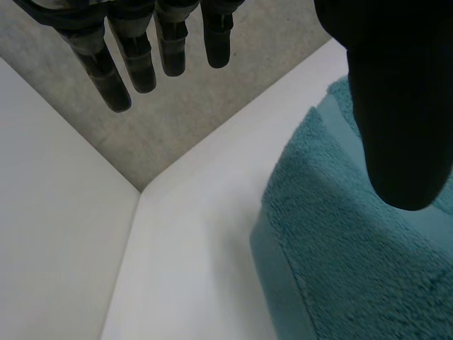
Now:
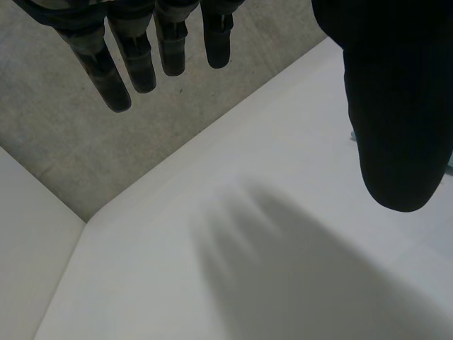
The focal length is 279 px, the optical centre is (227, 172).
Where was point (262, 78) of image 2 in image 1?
[322, 37]
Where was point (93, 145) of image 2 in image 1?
[146, 114]
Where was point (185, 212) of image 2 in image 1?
[258, 175]
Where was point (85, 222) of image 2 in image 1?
[140, 192]
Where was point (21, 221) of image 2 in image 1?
[86, 187]
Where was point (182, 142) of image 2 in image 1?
[235, 109]
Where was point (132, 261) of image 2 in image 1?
[205, 225]
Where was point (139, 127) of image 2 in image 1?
[192, 95]
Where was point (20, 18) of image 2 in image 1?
out of view
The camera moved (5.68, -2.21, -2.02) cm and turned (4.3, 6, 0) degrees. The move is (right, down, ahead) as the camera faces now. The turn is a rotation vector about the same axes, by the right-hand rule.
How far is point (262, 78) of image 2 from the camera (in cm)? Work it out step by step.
Same point in image 1: (322, 37)
Lens distortion: small
With the camera's turn undone = (322, 37) rotated by (-4.3, -6, 0) degrees = (288, 65)
Disparity in x = 288 - 262 = 26 px
Pixels from centre = 288 - 227 = 61 px
Depth = (focal length * move right - pixels from centre * move ahead) / disparity = (279 * 5.68 - 61 * (-2.02)) / 26 = (1584.72 - (-123.22)) / 26 = 1707.94 / 26 = 65.7 cm
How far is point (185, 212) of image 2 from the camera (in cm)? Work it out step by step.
Same point in image 1: (258, 175)
Lens distortion: small
With the camera's turn undone = (258, 175) rotated by (-4.3, -6, 0) degrees = (229, 196)
Disparity in x = 229 - 185 = 44 px
Pixels from centre = 229 - 227 = 2 px
Depth = (focal length * move right - pixels from centre * move ahead) / disparity = (279 * 5.68 - 2 * (-2.02)) / 44 = (1584.72 - (-4.04)) / 44 = 1588.76 / 44 = 36.1 cm
